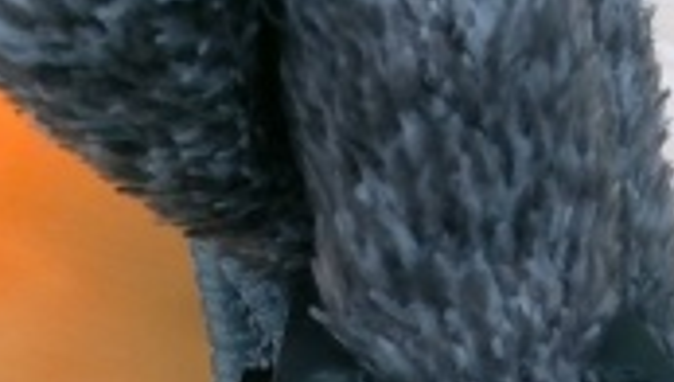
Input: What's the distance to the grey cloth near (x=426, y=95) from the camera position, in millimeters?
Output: I'd say 71 millimeters.
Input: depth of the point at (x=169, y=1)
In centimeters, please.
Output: 7.0 centimeters.
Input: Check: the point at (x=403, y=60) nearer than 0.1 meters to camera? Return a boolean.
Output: True
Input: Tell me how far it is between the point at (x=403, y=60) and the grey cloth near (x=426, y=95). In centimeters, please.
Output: About 0.3 centimeters apart.
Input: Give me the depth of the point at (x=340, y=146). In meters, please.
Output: I'd say 0.075 meters.
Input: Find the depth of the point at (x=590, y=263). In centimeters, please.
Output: The point at (x=590, y=263) sits about 7.6 centimeters away.
